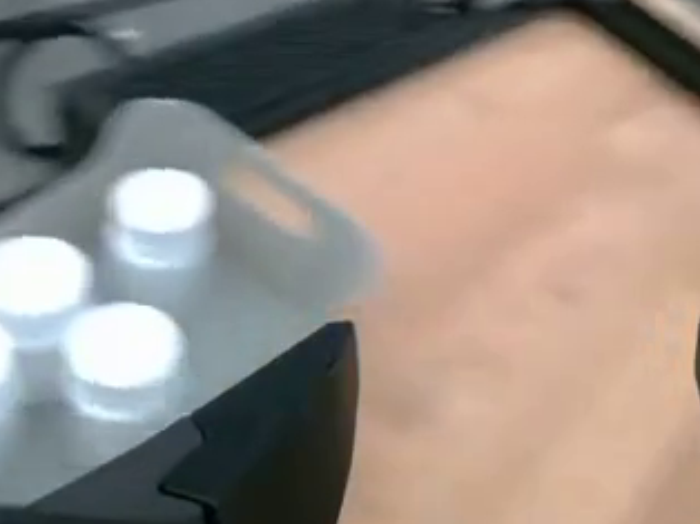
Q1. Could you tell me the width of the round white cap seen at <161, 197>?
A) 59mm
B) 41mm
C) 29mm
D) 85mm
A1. B)

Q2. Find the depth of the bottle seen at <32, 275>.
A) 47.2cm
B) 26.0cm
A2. B)

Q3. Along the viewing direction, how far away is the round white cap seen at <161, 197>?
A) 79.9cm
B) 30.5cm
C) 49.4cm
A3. B)

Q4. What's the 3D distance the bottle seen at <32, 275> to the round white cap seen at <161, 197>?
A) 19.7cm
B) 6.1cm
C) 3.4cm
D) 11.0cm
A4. B)

